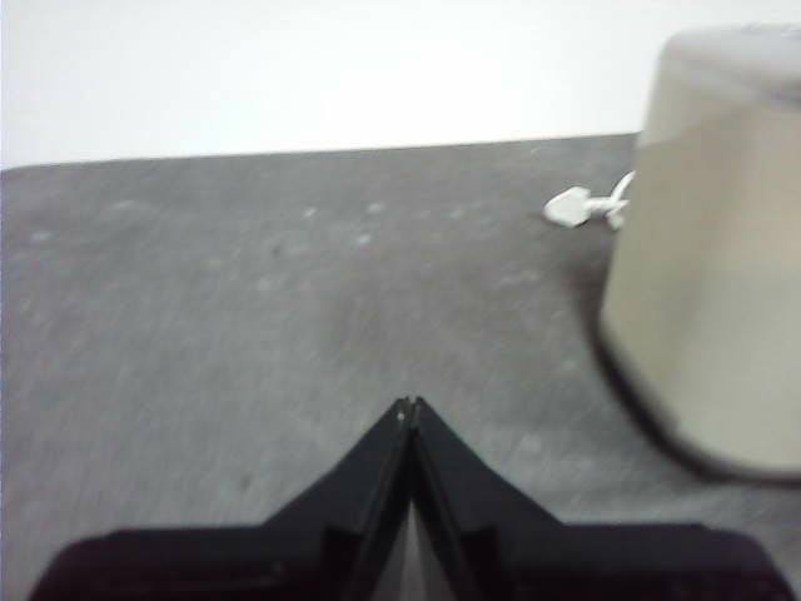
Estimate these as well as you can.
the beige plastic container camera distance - 24.8 cm
